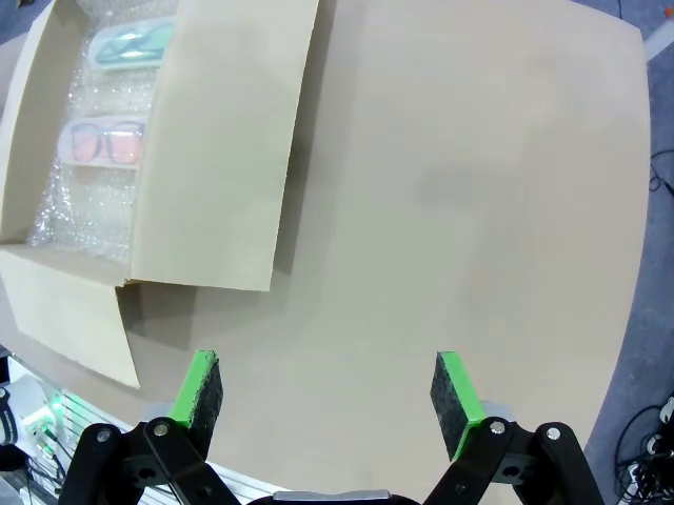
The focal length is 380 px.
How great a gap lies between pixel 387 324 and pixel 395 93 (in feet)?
0.75

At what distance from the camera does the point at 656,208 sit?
3.102ft

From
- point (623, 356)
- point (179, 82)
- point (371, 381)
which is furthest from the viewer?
point (623, 356)

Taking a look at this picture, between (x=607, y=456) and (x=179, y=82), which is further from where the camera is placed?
(x=607, y=456)

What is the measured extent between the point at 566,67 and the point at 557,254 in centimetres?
17.9

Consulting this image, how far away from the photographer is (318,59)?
382mm

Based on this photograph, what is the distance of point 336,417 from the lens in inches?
15.63

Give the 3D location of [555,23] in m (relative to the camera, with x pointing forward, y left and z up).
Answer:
(0.279, -0.221, 0.238)

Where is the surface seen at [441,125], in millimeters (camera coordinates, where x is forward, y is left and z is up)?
(336, -104, 131)

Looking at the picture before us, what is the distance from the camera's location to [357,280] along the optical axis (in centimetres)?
38.0

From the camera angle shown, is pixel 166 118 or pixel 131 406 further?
pixel 131 406

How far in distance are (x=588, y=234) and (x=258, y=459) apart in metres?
0.45

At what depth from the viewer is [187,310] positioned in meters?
0.46

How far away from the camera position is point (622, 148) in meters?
0.27

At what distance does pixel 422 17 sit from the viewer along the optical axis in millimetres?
334

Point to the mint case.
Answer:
(132, 44)

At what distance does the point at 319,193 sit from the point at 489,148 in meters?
0.17

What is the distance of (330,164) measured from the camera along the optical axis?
38.5cm
